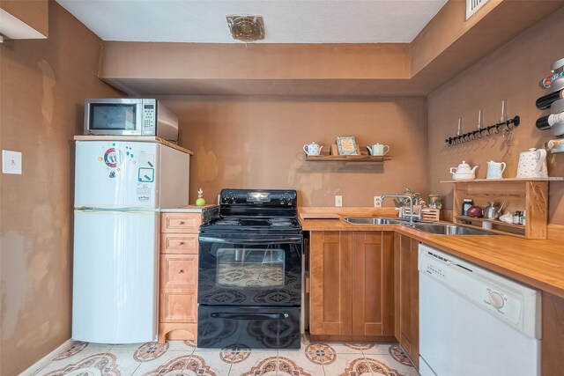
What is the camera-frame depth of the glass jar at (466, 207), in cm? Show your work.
Opposite edges: (469, 198), (463, 215)
Real size parallel to the image plane ≈ 13.8 cm
Apparent size = √((469 − 463)² + (215 − 198)²) = 18 px
Focal length ≈ 230 px
Distance = focal length × real size / apparent size = 230 × 13.8 / 18 = 176.3 cm
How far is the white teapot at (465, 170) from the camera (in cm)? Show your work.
Opposite edges: (449, 169), (477, 169)
Real size parallel to the image plane ≈ 20.5 cm
Apparent size = 477 − 449 = 28 px
Distance = focal length × real size / apparent size = 230 × 20.5 / 28 = 168.4 cm
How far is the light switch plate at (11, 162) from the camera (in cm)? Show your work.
Opposite edges: (11, 150), (11, 174)
Real size parallel to the image plane ≈ 13.9 cm
Apparent size = 174 − 150 = 24 px
Distance = focal length × real size / apparent size = 230 × 13.9 / 24 = 133.2 cm
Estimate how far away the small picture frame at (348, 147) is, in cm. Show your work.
Opposite edges: (336, 146), (357, 146)
Real size parallel to the image plane ≈ 20.5 cm
Apparent size = 357 − 336 = 21 px
Distance = focal length × real size / apparent size = 230 × 20.5 / 21 = 224.5 cm
